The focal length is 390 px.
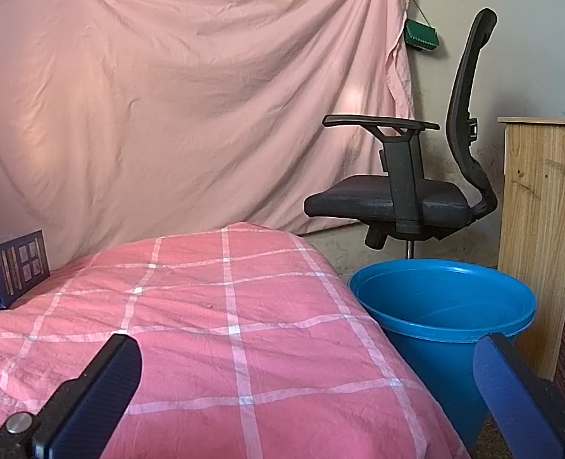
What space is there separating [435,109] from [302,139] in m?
0.609

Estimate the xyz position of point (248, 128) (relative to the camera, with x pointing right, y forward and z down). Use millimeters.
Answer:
(-127, 1387, -369)

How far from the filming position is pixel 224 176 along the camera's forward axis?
1410 mm

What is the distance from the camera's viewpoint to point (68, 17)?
3.828ft

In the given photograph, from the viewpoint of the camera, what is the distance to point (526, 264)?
0.810 meters

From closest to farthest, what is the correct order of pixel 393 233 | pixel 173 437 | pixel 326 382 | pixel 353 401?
pixel 173 437, pixel 353 401, pixel 326 382, pixel 393 233

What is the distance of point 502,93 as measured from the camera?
5.062ft

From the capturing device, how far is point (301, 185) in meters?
1.453

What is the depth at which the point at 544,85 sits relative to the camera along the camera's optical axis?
1.573 meters

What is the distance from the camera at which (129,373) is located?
0.322 ft

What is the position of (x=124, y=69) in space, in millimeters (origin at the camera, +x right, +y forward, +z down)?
(-588, 1264, -583)

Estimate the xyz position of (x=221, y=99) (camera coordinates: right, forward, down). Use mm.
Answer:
(-225, 1353, -471)

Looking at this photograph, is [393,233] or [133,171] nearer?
[393,233]

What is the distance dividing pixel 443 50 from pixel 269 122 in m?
0.835

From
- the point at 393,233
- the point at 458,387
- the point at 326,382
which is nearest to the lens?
the point at 326,382

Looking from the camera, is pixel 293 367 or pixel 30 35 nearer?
pixel 293 367

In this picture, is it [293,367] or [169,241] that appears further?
[169,241]

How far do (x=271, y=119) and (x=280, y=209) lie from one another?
0.335 meters

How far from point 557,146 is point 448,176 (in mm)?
905

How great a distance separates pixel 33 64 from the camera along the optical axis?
1.167 m

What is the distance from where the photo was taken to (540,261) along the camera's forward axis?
2.503 feet

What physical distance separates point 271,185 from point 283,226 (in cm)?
17.0

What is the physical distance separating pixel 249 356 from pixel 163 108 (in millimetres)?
1230
